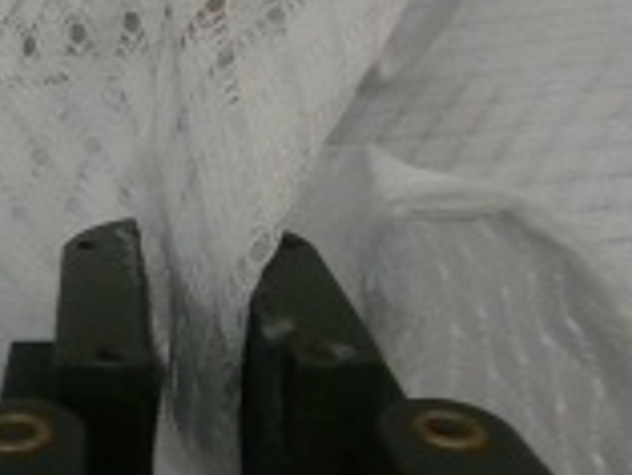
[request] Distance of the point at <243, 195> from camera < 60 millimetres? Write 1 for yes and 0 for no.
[reply] 0
[request] From this vantage point, how far off is the point at <352, 251>? Report lengths in mm.
[reply] About 129 millimetres.
[request] The point at <22, 320> closer than the point at <336, 380>? Write 1 for yes and 0 for no.
[reply] 0
[request] What is the depth value of the point at <529, 408>? Report lengths in mm.
[reply] About 115 millimetres.
[request] I want to know how far the point at <328, 416> is from the camera. Report lengths in mm.
[reply] About 74 millimetres.
[request] What's the depth of the point at <58, 219> in this frame? Report lengths in mm.
[reply] About 117 millimetres.
[request] How distant is the point at <243, 195> from the point at <352, 251>? Report lengths in mm.
[reply] About 31 millimetres.
